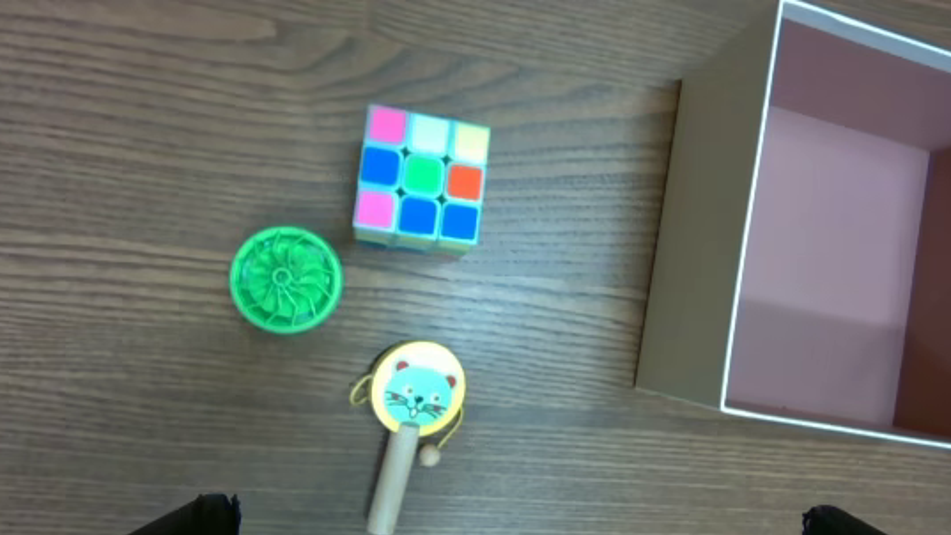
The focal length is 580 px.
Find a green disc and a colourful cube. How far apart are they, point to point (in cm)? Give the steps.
Green disc: at (284, 264), depth ≈ 27.5 cm
Colourful cube: at (422, 174), depth ≈ 25.6 cm
Offset across the image ≈ 7.9 cm
Depth offset = 27.5 − 25.6 = 1.9 cm
Straight-line distance = √(offset across the image² + depth offset²) = √(7.9² + 1.9²) = 8.1 cm
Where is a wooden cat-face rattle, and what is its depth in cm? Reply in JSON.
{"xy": [418, 387], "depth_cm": 29.6}
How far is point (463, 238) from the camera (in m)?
0.26
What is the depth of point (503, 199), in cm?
32.2
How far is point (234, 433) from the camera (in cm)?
29.0
